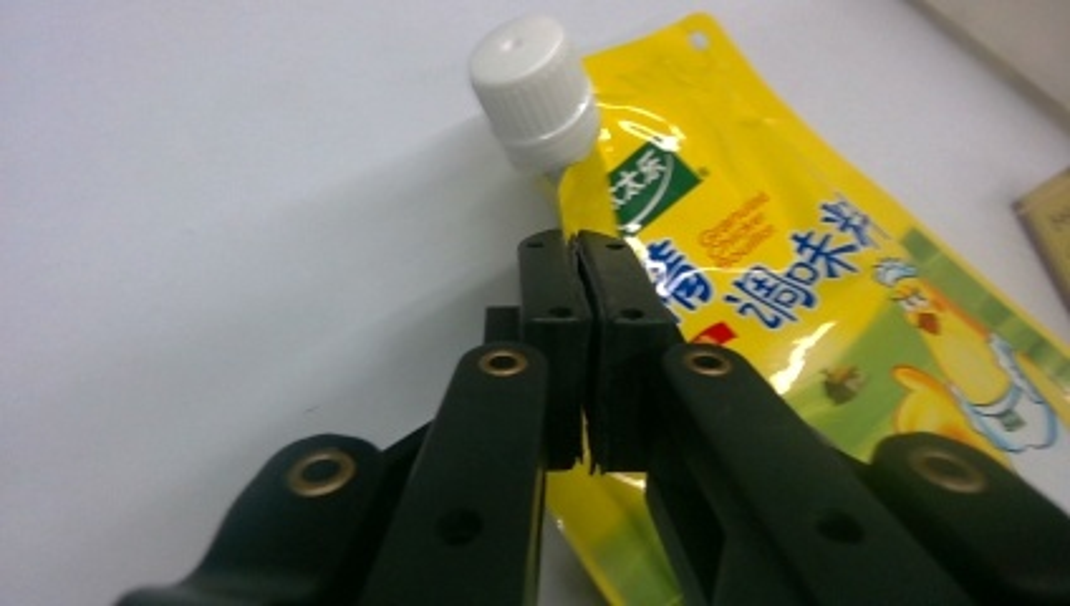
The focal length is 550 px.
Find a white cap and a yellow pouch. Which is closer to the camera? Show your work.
White cap: at (526, 69), depth ≈ 9.8 cm
Yellow pouch: at (803, 276), depth ≈ 13.9 cm
Comparison: 9.8 < 13.9
Closer to the camera: white cap
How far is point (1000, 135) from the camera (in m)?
0.215
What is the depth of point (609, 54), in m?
0.174
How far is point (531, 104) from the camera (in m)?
0.102
